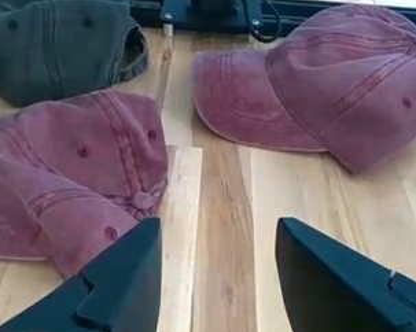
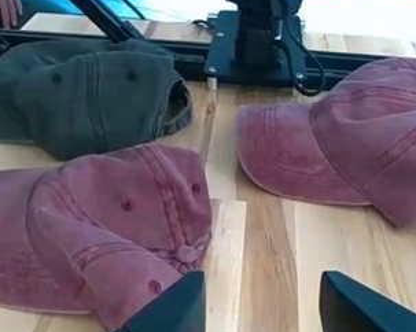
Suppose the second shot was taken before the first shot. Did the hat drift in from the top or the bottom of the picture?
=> the bottom
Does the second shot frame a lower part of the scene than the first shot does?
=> no
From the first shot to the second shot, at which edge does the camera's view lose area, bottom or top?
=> bottom
